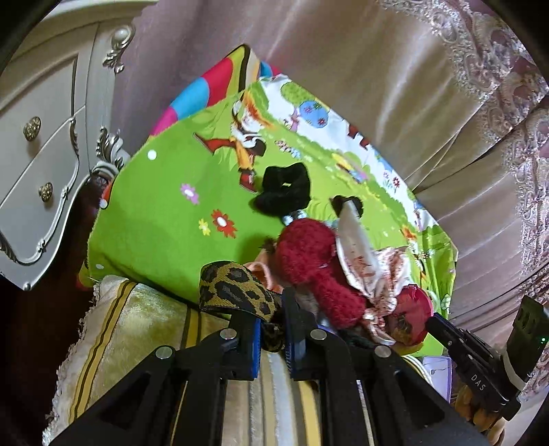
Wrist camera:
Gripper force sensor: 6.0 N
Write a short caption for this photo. Hair accessories on a cartoon-print cover
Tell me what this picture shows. A black gripper reaches toward a pile of scrunchies and other fabric items on a bright green cartoon-print cover, with striped fabric in front, a pale ornate cabinet to the left and curtains behind.
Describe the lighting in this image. Fairly bright and even, with darker edges
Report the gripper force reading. The gripper force reading is 6.0 N.
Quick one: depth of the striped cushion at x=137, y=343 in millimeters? 109 millimetres, roughly.
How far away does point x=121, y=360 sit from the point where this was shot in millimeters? Estimated at 96 millimetres.
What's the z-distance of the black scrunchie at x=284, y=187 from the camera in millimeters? Its depth is about 261 millimetres.
